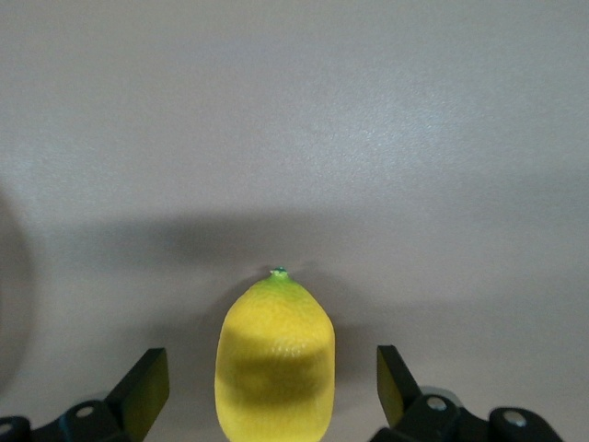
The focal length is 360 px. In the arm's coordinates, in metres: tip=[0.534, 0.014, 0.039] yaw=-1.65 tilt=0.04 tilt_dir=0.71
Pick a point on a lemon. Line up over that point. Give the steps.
Lemon: at (277, 359)
Going straight down, the gripper lands at: (273, 352)
Error right in the picture: about 0.003 m
Error up in the picture: about 0.000 m
Picture right, in the arm's axes = (cos(yaw), sin(yaw)) = (cos(-1.65), sin(-1.65)) = (-0.079, -0.997)
Picture up, in the arm's axes = (-sin(yaw), cos(yaw)) = (0.997, -0.079)
Move = error right * picture right + error up * picture up = 0.003 * (-0.079, -0.997) + 0.000 * (0.997, -0.079) = (0.000, -0.003) m
Target = tip + move = (0.534, 0.014) + (0.000, -0.003) = (0.534, 0.011) m
Distance to move = sqrt(0.000^2 + (-0.003)^2) = 0.003 m
Lined up before moving (within 0.02 m)? 0.003 < 0.02, so yes
